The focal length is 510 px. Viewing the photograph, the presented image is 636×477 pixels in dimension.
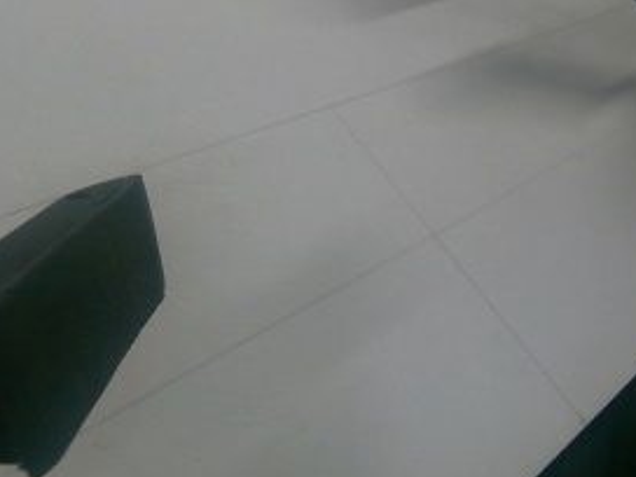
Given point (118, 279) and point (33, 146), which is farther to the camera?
point (33, 146)

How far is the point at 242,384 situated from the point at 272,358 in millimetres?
15

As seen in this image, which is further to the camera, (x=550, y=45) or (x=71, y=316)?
(x=550, y=45)

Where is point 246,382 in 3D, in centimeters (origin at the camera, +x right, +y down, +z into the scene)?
(-2.6, 5.4, 19.6)

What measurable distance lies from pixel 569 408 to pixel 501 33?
25.5cm

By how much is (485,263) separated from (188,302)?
137 mm

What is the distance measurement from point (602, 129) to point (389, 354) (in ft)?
0.712

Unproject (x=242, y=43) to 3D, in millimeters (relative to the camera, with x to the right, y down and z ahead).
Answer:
(-42, -109, 292)

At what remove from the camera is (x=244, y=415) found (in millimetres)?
190

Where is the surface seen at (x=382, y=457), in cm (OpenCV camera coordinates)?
(2.4, 8.2, 18.8)

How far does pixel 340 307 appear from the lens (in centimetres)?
21.7

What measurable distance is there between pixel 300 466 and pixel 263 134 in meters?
0.156

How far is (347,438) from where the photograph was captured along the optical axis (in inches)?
7.47

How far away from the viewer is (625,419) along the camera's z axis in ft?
0.686

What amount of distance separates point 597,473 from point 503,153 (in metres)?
0.170

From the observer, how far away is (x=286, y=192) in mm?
244

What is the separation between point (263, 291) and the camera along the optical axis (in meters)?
0.216

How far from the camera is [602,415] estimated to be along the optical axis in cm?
20.9

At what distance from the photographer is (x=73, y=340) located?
0.071 metres

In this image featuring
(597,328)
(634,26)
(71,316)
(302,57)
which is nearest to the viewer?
(71,316)

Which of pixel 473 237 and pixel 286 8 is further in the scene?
pixel 286 8

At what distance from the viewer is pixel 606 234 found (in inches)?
10.35

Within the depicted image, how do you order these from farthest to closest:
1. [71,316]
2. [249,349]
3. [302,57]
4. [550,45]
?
[550,45] > [302,57] > [249,349] > [71,316]
